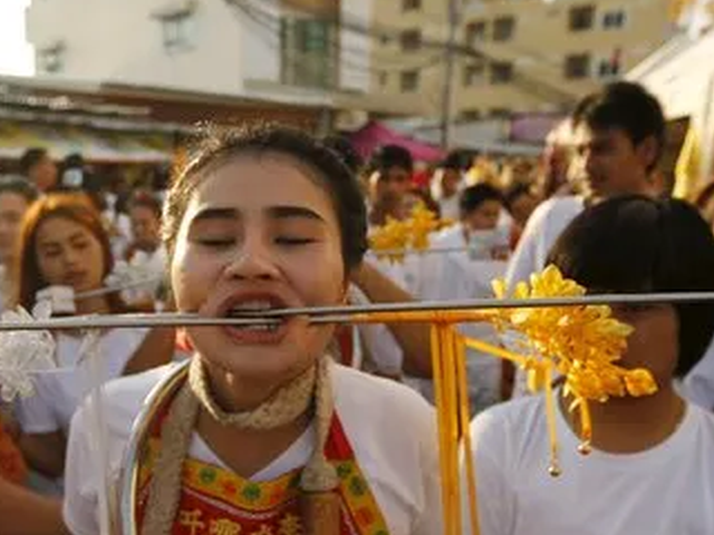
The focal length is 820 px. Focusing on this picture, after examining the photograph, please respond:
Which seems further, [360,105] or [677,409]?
[360,105]

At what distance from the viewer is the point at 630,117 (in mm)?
3473

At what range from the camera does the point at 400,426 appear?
56.9 inches

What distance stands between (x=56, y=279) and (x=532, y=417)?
2.01 metres

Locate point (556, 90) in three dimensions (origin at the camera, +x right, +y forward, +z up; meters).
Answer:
(9.68, 42.48, 8.64)

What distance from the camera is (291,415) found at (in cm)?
128

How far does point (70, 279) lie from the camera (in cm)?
296

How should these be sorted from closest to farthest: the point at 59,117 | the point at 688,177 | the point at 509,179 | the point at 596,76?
the point at 688,177 < the point at 509,179 < the point at 59,117 < the point at 596,76

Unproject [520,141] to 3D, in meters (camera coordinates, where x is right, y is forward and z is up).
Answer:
(6.24, 33.06, 4.81)

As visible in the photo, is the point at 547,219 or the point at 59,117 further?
the point at 59,117

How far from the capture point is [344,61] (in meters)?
29.8

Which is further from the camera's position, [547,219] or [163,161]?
[163,161]

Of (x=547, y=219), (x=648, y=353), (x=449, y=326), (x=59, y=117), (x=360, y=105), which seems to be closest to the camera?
(x=449, y=326)

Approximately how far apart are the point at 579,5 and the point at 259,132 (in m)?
44.7

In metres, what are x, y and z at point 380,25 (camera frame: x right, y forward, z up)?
(1.05, 43.10, 12.23)

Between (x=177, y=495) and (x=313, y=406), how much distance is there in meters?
0.26

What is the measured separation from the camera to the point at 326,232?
1253mm

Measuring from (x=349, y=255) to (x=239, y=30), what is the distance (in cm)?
2665

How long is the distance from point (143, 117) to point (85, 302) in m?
16.1

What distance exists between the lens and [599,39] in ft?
139

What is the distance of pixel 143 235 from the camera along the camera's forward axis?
7032 mm

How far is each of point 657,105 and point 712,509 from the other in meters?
2.37

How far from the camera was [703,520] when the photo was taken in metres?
1.49
